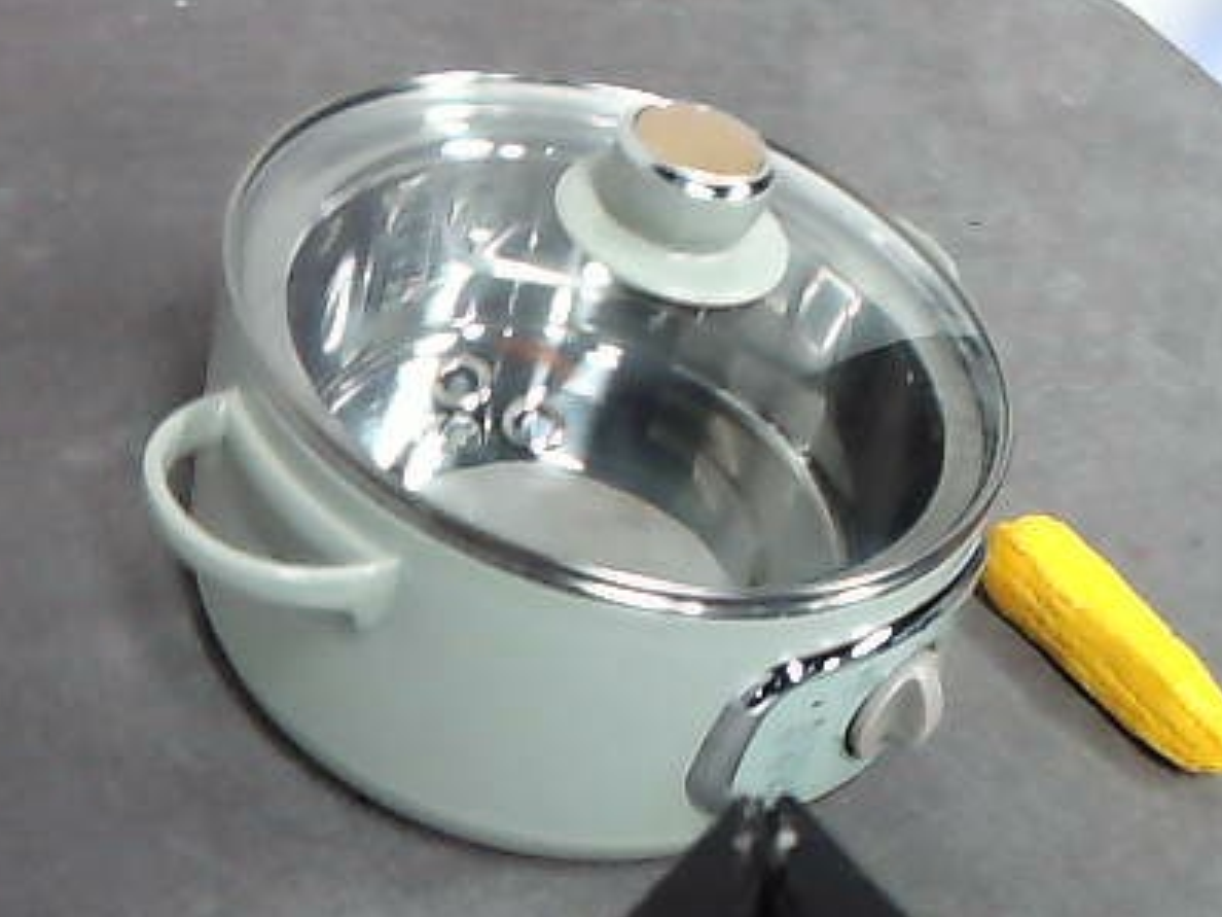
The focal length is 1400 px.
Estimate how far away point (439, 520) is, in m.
0.336
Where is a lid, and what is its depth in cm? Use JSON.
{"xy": [600, 402], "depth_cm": 52.6}
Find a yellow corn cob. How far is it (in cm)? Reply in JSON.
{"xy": [1053, 582], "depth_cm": 55.5}
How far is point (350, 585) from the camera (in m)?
0.339
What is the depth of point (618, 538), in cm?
51.9
